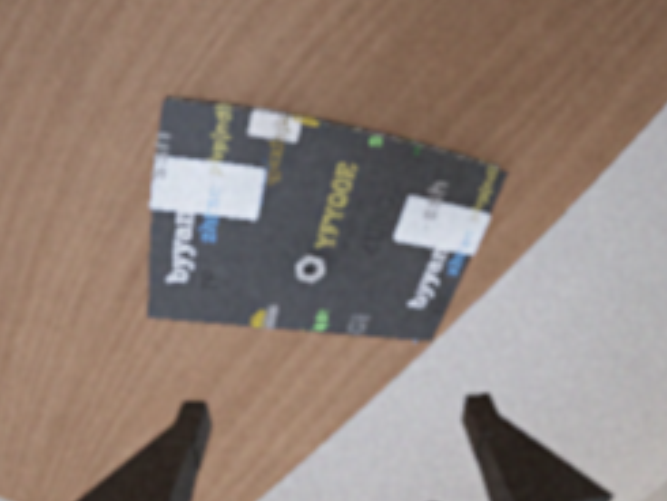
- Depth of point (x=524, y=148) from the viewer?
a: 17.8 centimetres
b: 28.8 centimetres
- b
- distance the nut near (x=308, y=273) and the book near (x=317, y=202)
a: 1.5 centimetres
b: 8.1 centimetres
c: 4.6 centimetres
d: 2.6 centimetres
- c
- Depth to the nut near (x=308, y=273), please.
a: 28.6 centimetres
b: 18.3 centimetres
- a
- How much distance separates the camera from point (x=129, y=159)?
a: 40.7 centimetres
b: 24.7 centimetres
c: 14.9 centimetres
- b
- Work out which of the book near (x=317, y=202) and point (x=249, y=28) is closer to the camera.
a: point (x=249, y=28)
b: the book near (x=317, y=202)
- a
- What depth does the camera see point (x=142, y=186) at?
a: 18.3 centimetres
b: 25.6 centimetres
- b
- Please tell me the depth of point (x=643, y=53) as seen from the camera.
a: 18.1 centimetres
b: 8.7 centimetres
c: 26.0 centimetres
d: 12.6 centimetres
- c
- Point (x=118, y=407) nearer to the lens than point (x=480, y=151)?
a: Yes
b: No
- b
